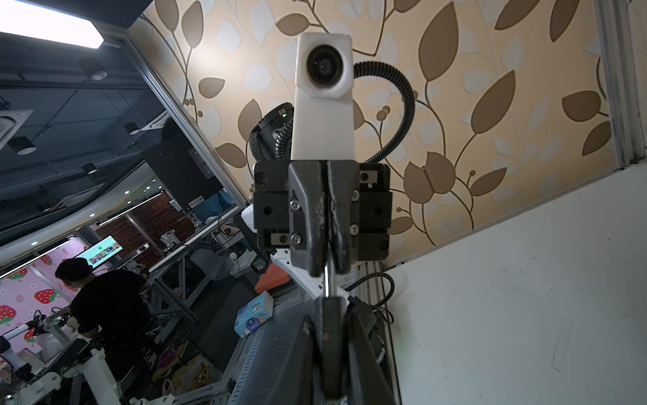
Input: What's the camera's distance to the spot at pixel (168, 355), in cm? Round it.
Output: Maybe 208 centimetres.
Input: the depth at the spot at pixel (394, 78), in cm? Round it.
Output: About 16 centimetres from the camera.
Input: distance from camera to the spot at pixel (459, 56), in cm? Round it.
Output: Maybe 57 centimetres.
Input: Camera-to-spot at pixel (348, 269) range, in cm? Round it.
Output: Maybe 9 centimetres.
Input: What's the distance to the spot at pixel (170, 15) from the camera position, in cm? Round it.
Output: I'd estimate 59 centimetres.
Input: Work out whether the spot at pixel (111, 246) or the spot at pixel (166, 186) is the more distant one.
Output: The spot at pixel (111, 246) lies farther out.
